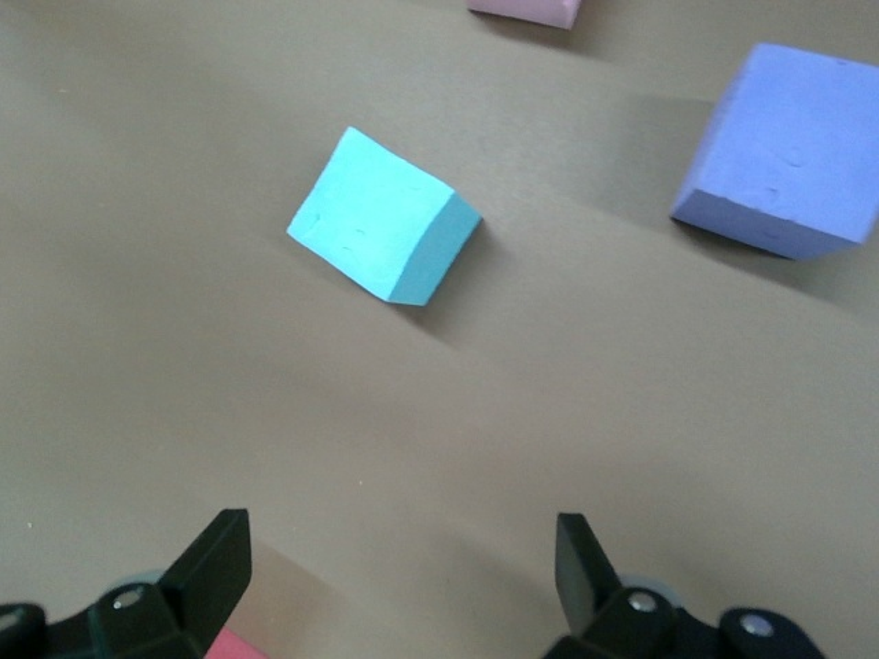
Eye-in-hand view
[request] Give the depth of the blue block @ <383, 217> relative to the camera. Use m. Return JSON.
[reply] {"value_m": 0.246}
[request] the blue block @ <383, 217> how wide
Use m. Return JSON.
[reply] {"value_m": 0.082}
[request] From where this photo was taken, how far away is the purple block @ <784, 153> in m? Return JSON.
[reply] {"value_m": 0.200}
[request] How far apart, point to point, are the purple block @ <784, 153> and the blue block @ <383, 217> in m? Return JSON.
[reply] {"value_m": 0.165}
